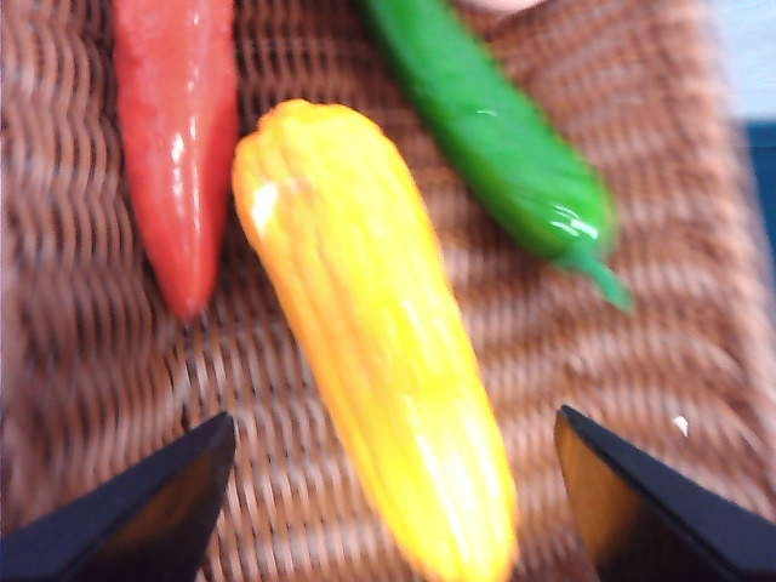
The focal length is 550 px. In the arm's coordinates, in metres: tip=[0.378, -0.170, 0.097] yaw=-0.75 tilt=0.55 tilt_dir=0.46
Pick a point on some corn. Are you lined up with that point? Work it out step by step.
Corn: at (377, 365)
Spot straight below the gripper: (387, 418)
Error right in the picture ≈ -0.003 m
Error up in the picture ≈ 0.014 m
Picture right, in the arm's axes = (cos(yaw), sin(yaw)) = (cos(-0.75), sin(-0.75)) = (0.732, -0.682)
Picture up, in the arm's axes = (-sin(yaw), cos(yaw)) = (0.682, 0.732)
Move = error right × picture right + error up × picture up = -0.003 × (0.732, -0.682) + 0.014 × (0.682, 0.732) = (0.007, 0.012) m
New position = tip + move = (0.378, -0.170) + (0.007, 0.012) = (0.385, -0.158) m
Length of the move = √(0.007² + 0.012²) = 0.014 m
Lined up (within 0.02 m)? 0.014 < 0.02, so yes
